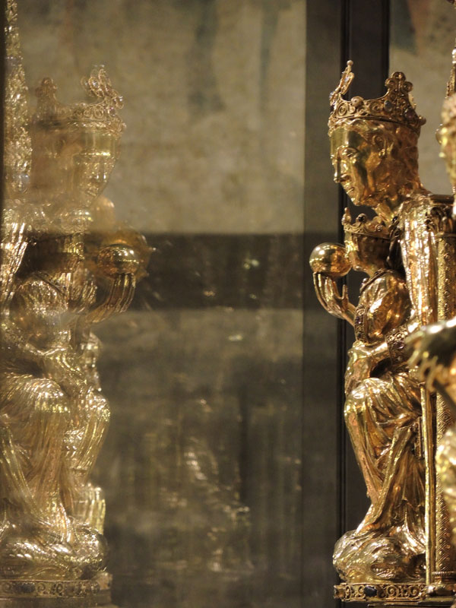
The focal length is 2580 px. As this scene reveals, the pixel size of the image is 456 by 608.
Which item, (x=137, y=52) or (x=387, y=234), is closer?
(x=387, y=234)

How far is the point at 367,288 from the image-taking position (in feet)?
22.9

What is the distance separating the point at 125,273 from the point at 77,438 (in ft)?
1.74

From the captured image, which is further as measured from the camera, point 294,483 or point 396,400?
point 294,483

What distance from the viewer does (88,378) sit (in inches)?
316

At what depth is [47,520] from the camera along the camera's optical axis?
739cm

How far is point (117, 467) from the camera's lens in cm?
875

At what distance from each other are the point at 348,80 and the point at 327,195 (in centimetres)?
197

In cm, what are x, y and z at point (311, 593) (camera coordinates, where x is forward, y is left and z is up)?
(864, -28, -97)

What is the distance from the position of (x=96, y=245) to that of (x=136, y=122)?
968 millimetres

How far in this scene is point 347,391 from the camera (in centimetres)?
705

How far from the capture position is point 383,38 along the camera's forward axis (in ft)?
29.0

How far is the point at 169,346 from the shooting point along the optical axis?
29.4 feet

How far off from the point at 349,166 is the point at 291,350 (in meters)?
2.19

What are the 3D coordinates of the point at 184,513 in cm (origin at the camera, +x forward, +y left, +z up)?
(875, 15, -71)

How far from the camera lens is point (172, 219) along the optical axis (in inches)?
355

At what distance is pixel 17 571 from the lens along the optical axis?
7203 millimetres

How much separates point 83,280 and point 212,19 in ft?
5.29

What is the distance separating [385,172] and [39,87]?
1.54 m

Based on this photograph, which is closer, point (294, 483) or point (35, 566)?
point (35, 566)

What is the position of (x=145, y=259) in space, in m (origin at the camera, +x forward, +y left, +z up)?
(8.51, 0.27, 0.15)
